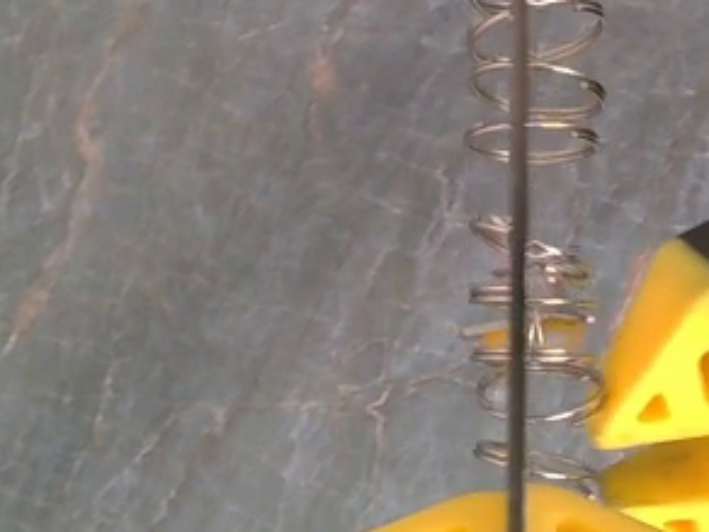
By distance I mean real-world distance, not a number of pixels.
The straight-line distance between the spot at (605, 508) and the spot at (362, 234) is 34.9 centimetres.
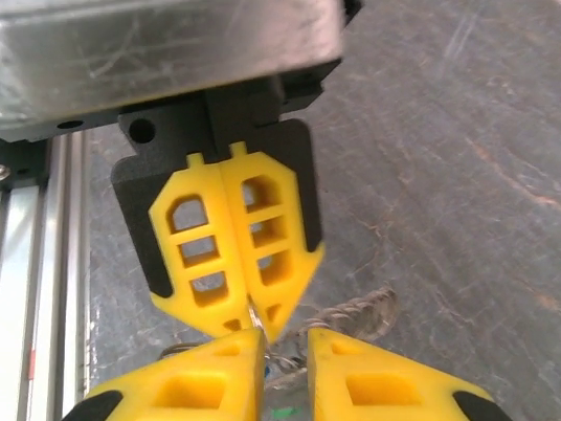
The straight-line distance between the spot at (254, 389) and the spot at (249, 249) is 4.6 centimetres.
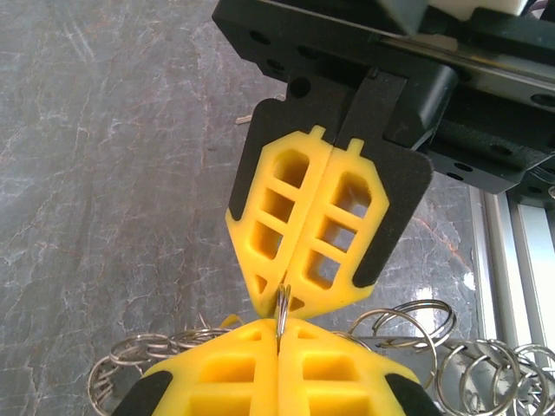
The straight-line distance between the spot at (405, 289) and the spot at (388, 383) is 20.2 centimetres.
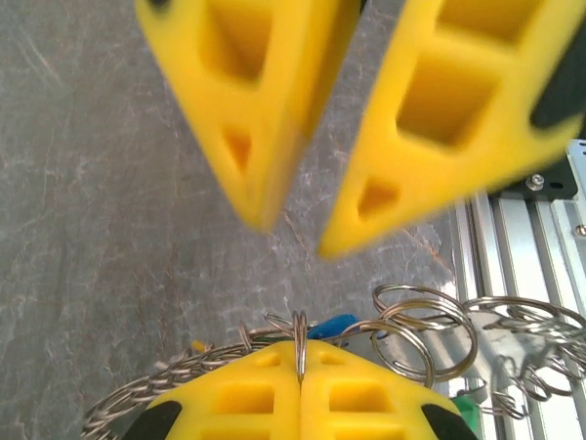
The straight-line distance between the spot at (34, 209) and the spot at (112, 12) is 30.8 centimetres.
